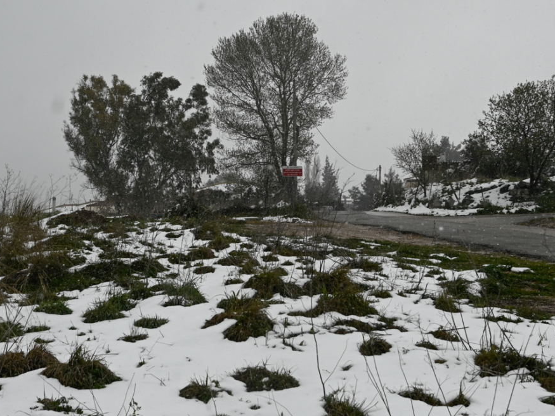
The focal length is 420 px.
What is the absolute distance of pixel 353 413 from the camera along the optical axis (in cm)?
212

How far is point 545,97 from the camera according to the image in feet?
60.9

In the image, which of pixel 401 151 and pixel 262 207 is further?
pixel 401 151

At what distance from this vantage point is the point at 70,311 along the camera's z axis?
389 centimetres

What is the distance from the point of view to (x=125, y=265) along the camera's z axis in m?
5.52

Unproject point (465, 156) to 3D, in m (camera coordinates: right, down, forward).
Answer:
(14.03, -3.80, 30.96)

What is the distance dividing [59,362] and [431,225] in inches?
451

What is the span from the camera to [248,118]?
66.7 ft

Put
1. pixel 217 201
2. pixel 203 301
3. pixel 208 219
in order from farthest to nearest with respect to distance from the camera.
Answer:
pixel 217 201, pixel 208 219, pixel 203 301

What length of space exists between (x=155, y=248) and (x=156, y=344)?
3430 millimetres

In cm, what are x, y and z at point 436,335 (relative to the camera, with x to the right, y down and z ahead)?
(120, 97, 315)

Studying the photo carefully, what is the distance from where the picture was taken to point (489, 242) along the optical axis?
27.3ft

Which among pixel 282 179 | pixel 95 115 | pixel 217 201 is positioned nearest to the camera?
pixel 217 201

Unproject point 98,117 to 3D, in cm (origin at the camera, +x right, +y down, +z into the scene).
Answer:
(-1125, -570, 2699)

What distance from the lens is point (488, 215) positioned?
54.8ft

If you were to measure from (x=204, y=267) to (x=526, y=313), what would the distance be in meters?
3.63

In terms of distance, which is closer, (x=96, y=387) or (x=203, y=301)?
(x=96, y=387)

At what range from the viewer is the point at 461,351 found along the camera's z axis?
2.86 meters

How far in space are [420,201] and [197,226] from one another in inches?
775

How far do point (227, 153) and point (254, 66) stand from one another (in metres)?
4.22

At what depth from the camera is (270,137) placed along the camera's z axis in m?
20.2

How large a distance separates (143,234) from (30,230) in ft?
5.49
